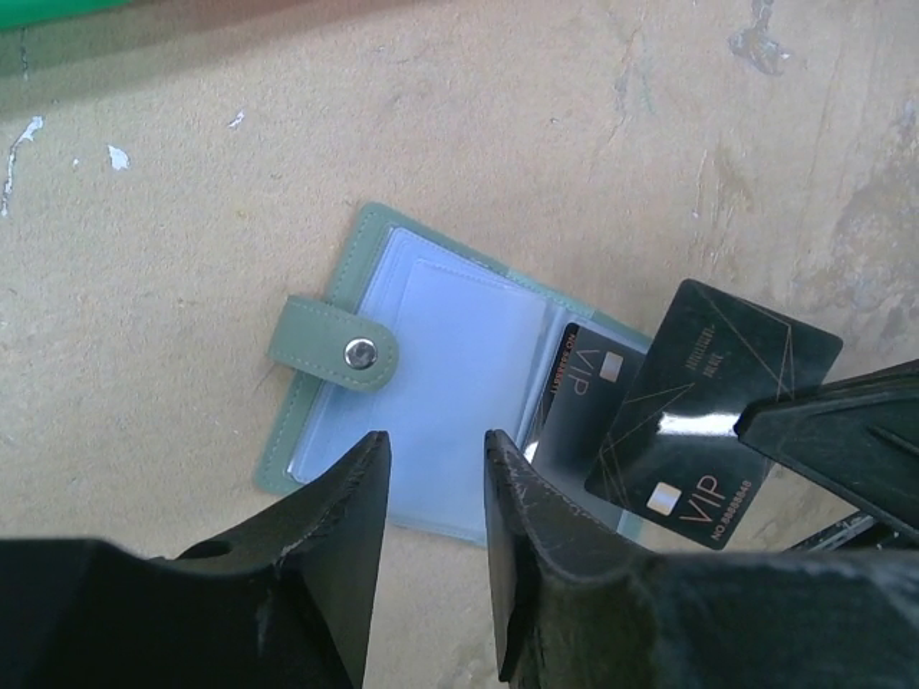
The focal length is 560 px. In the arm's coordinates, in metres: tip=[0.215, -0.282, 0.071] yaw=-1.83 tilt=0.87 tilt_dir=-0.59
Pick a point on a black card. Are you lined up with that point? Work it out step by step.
Black card: pixel (675, 465)
Going straight down, the gripper lands at: (389, 418)
Offset right in the picture: about 0.092 m
Offset up in the picture: about -0.016 m
Picture right, in the arm's axes = (cos(yaw), sin(yaw)) = (cos(-1.83), sin(-1.83)) = (-0.256, -0.967)
Picture up, in the arm's axes = (-sin(yaw), cos(yaw)) = (0.967, -0.256)
Move = offset right * picture right + offset up * picture up = 0.092 * (-0.256, -0.967) + (-0.016) * (0.967, -0.256) = (-0.039, -0.085) m
New position = tip + move = (0.215, -0.282) + (-0.039, -0.085) = (0.176, -0.367) m
Distance to move = sqrt((-0.039)^2 + (-0.085)^2) = 0.094 m
Lined up (within 0.02 m)? 0.094 >= 0.02, so no
